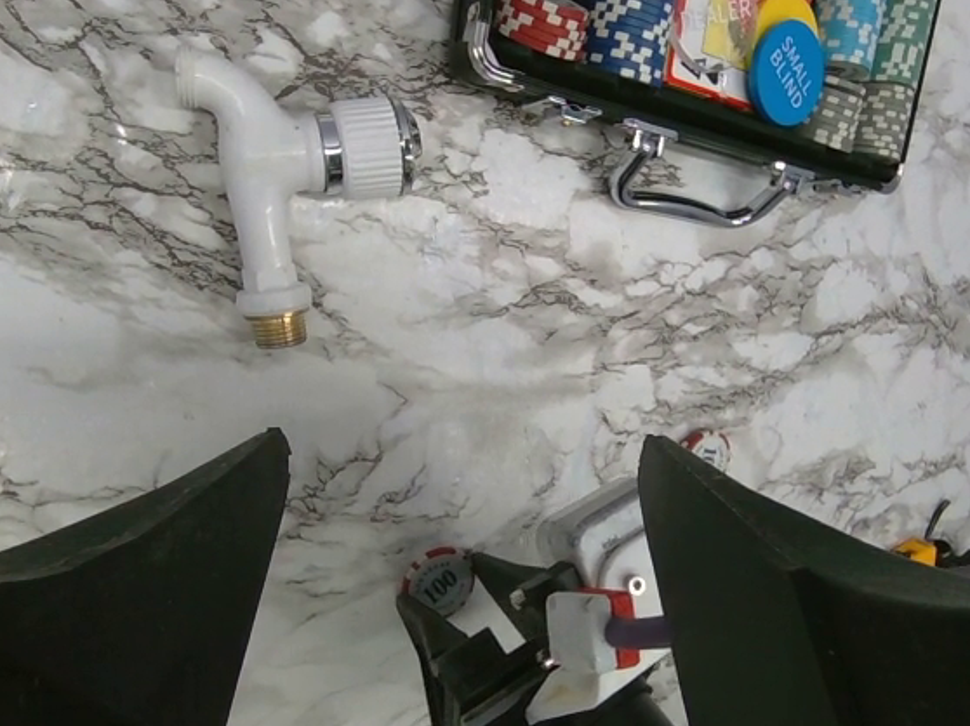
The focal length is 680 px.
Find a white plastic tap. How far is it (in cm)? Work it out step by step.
Location: (287, 157)
Opposite edges: (227, 199), (421, 142)
Size in pixels = √((421 - 227)² + (199 - 142)²) = 202 px
True size ≈ 7.4 cm
Distance from the camera = focal length · true size / size in pixels = 680 · 7.4 / 202 = 24.9 cm
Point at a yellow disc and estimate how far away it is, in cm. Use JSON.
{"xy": [784, 14], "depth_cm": 33.7}
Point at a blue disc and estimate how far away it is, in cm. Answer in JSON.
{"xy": [786, 73], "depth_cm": 33.8}
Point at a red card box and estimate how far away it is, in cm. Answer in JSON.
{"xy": [722, 19], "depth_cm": 32.2}
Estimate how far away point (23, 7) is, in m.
0.22
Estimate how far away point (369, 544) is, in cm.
32.4
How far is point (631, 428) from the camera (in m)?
0.39
